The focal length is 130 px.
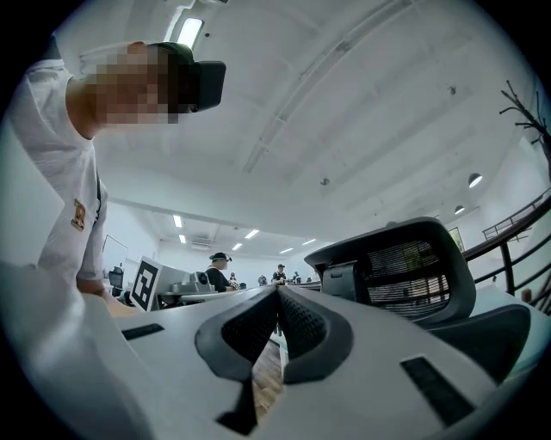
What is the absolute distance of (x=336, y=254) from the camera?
0.782 feet

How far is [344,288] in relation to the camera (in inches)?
7.13

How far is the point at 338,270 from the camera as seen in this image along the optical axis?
0.692 ft

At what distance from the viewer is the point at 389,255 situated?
0.18 meters
